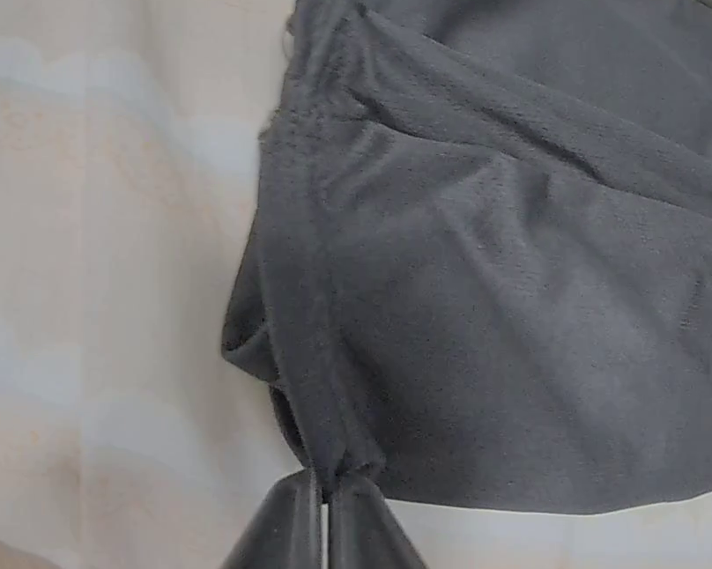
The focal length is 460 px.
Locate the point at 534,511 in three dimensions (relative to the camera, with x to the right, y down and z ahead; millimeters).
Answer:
(52, 66, 123)

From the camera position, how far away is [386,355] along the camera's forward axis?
12.1 centimetres

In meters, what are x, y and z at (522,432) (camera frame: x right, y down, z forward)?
(0.047, 0.042, 0.124)

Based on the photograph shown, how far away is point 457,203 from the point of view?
129mm

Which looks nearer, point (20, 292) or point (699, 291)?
point (20, 292)

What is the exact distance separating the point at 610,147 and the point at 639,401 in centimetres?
8.7

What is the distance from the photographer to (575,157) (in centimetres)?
14.4

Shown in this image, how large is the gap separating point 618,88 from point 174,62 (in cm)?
17.0

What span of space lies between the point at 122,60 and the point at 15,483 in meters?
0.111

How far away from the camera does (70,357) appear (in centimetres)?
9.2

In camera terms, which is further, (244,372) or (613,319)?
(613,319)

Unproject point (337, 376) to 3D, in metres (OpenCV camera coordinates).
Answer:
(-0.004, 0.023, 0.113)

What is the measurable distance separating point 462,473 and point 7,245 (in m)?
0.132

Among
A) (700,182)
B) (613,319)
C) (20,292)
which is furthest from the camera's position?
(700,182)

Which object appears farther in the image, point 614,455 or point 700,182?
point 700,182

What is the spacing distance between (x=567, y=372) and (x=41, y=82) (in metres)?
0.175

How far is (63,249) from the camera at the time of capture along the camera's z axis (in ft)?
0.317

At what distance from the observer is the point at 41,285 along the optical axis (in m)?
0.094

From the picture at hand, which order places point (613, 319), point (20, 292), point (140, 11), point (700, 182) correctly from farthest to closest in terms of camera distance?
point (700, 182)
point (613, 319)
point (140, 11)
point (20, 292)

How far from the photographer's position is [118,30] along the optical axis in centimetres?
10.8

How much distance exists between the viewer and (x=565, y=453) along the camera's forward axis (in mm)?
126

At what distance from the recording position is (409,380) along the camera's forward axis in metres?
0.120

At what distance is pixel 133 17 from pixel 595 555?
0.694 feet
